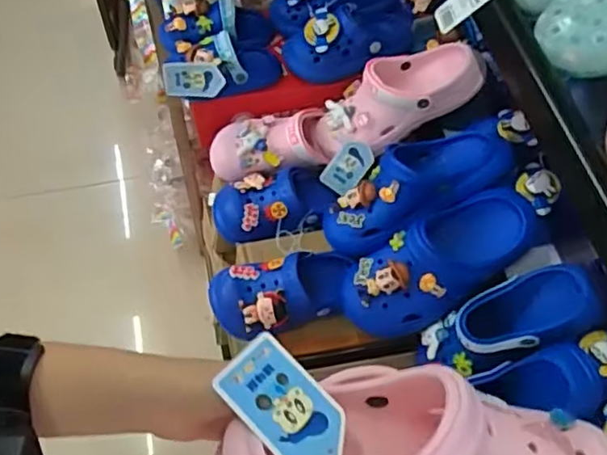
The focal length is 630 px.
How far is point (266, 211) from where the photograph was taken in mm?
800

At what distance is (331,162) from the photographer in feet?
2.755

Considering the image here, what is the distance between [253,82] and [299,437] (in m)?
0.604

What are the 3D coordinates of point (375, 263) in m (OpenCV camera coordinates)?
(0.082, 0.041, 0.718)

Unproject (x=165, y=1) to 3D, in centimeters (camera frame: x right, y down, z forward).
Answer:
(-20.5, -33.5, 93.2)

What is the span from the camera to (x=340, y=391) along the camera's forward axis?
0.377 metres

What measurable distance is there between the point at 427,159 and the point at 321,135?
0.483 feet

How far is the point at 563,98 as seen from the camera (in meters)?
0.656

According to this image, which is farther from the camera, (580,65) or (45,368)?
(580,65)

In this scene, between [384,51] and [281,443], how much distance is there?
0.634 m

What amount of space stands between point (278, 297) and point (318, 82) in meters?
0.327

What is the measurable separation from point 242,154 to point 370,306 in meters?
0.280

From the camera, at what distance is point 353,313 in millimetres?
718

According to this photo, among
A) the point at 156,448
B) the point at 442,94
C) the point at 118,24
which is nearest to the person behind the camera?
the point at 442,94

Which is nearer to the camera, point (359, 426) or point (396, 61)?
point (359, 426)

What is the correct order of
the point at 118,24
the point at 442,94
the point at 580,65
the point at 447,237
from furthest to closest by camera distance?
the point at 118,24
the point at 442,94
the point at 447,237
the point at 580,65

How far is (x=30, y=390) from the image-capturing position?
0.360 m

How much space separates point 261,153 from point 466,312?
0.341 meters

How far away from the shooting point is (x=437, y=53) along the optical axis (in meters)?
0.815

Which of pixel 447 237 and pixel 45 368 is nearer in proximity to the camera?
pixel 45 368

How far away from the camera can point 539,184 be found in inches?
29.18

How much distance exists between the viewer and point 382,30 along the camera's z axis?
2.969ft

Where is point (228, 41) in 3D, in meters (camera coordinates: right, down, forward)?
(-0.103, -0.250, 0.850)
